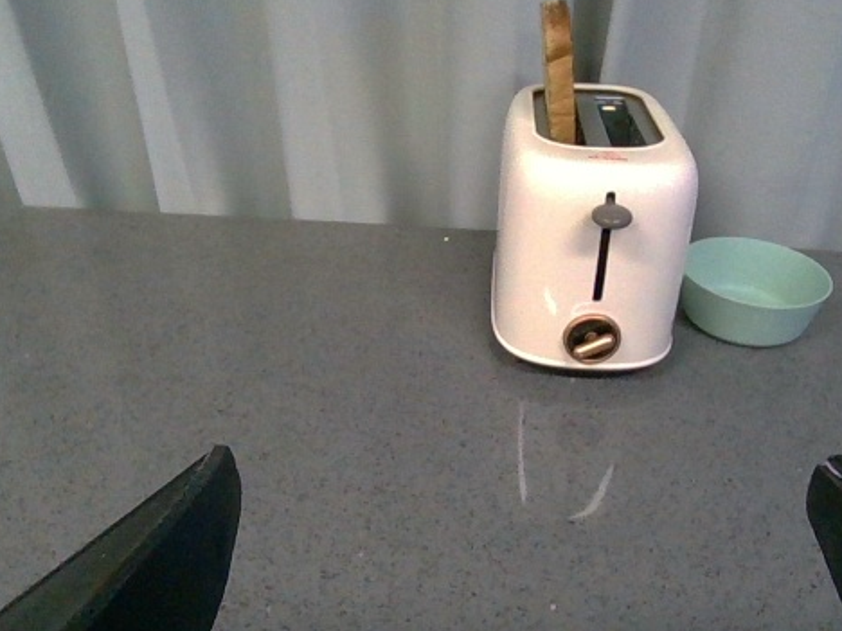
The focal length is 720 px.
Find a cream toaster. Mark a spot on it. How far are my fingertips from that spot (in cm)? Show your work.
Where the fingertips would meet: pixel (517, 477), depth ≈ 10.2 cm
Cream toaster: pixel (596, 213), depth ≈ 43.1 cm
Forward = object depth − fingertip depth = 43.1 − 10.2 = 32.9 cm
Right of the fingertips ≈ 7.6 cm
Down from the fingertips ≈ -8.9 cm
Straight-line distance = √(forward² + right² + down²) = √(32.9² + 7.6² + (-8.9)²) = 34.9 cm
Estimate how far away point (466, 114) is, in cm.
67.6
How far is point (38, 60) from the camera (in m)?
0.68
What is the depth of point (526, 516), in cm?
41.3
